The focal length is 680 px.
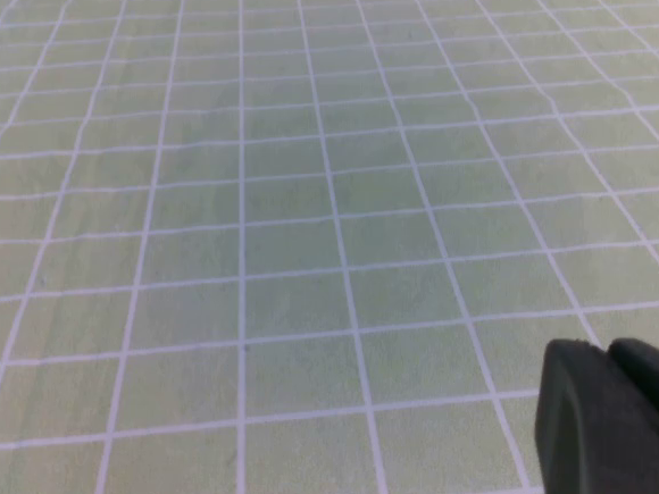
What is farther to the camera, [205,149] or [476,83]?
[476,83]

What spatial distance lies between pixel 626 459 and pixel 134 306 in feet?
0.931

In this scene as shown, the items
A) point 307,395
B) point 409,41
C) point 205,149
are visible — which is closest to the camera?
point 307,395

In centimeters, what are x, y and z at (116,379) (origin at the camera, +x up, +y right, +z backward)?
(-5.8, -9.2, -29.9)

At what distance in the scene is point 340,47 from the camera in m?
0.545

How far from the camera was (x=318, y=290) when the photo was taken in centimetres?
33.6

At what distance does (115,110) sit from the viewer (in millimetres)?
482

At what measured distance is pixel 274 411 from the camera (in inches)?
11.14

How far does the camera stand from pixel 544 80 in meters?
0.488

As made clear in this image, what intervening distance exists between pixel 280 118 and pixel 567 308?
9.22 inches

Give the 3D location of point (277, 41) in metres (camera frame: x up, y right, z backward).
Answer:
(0.167, -0.042, -0.558)

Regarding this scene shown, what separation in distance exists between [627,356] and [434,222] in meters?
0.266

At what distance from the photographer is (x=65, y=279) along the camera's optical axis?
34.9 cm

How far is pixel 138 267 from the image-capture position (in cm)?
35.4

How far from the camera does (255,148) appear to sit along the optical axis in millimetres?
438

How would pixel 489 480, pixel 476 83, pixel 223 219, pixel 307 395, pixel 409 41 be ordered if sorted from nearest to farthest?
pixel 489 480
pixel 307 395
pixel 223 219
pixel 476 83
pixel 409 41

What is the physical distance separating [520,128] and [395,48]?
14.6 centimetres

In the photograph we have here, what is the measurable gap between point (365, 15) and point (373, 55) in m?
0.078

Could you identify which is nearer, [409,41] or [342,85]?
[342,85]

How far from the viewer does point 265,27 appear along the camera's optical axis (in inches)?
22.89

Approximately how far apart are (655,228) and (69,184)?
13.01 inches

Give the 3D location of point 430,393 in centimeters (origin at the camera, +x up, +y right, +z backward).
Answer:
(-6.1, 4.2, -28.7)

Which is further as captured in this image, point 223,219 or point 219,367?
point 223,219
